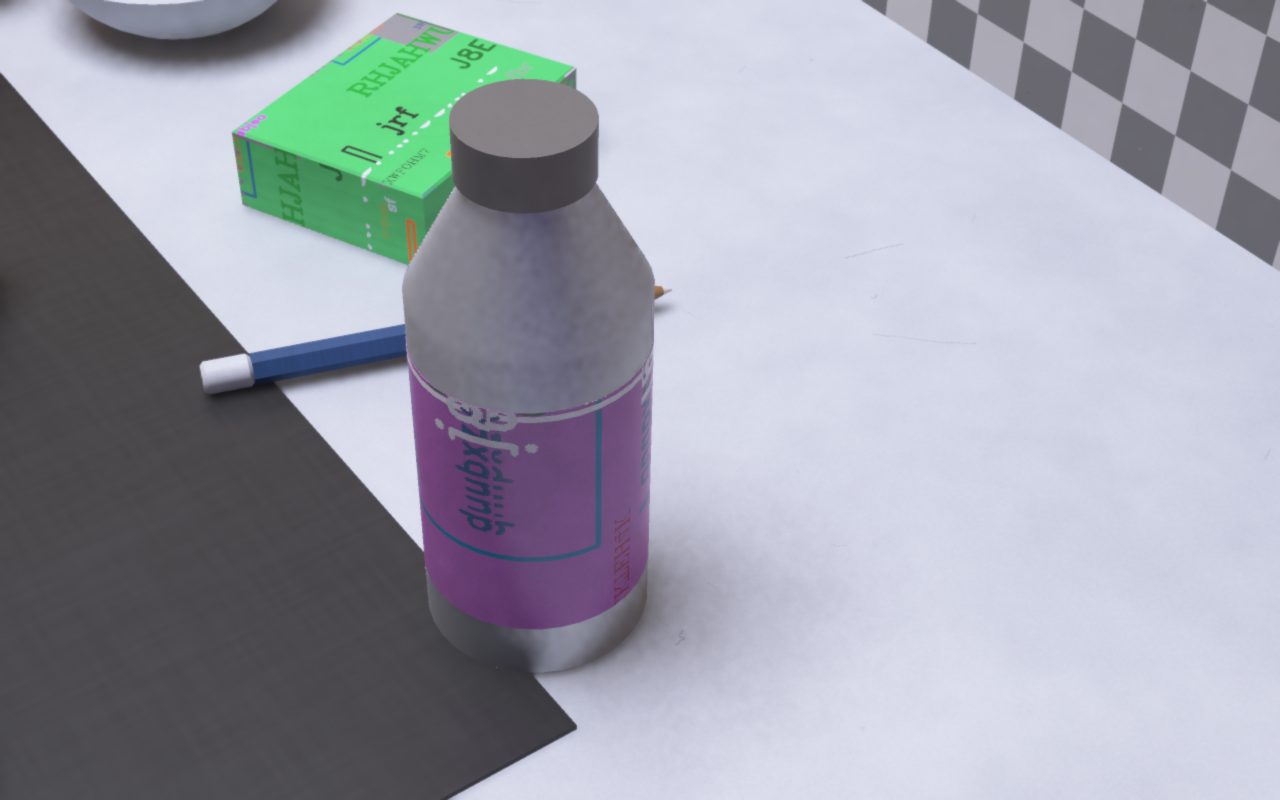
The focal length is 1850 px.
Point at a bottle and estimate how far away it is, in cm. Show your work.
Pixel: (531, 388)
Opposite edges: (409, 375), (652, 375)
Size in pixels = 652 - 409 = 243 px
True size ~ 5.2 cm
Depth = focal length * true size / size in pixels = 1850 * 5.2 / 243 = 39.6 cm
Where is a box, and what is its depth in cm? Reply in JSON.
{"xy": [374, 134], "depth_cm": 56.6}
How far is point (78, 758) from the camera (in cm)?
41.5
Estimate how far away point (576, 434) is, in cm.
39.1
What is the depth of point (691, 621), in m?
0.452
